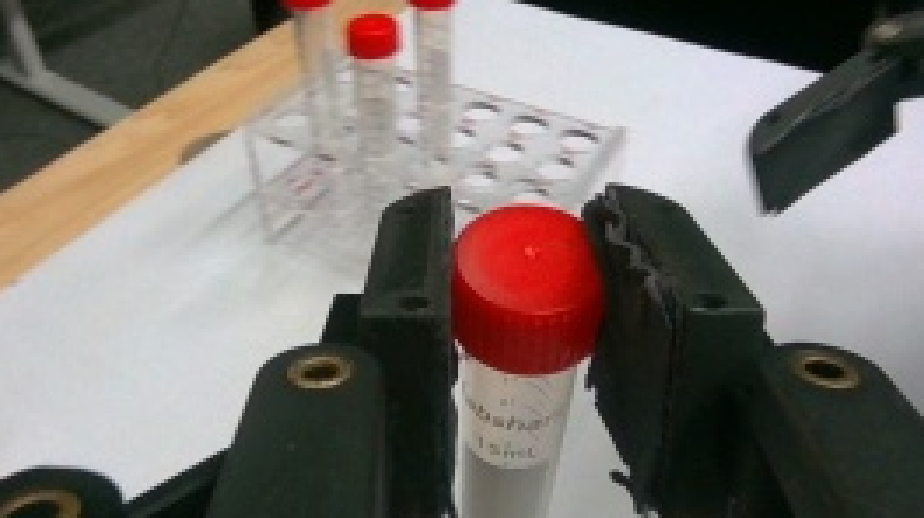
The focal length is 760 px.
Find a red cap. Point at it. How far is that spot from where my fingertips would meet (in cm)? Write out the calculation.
Where the fingertips would meet: at (520, 279), depth ≈ 11.4 cm
Red cap: at (530, 288), depth ≈ 8.3 cm
Forward = object depth - fingertip depth = 8.3 - 11.4 = -3.1 cm
Right of the fingertips ≈ -0.1 cm
Down from the fingertips ≈ -0.1 cm
Total distance = √(forward² + right² + down²) = √((-3.1)² + (-0.1)² + (-0.1)²) = 3.1 cm
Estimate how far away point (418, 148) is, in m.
0.33
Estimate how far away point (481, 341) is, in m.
0.09
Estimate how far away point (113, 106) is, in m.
1.59
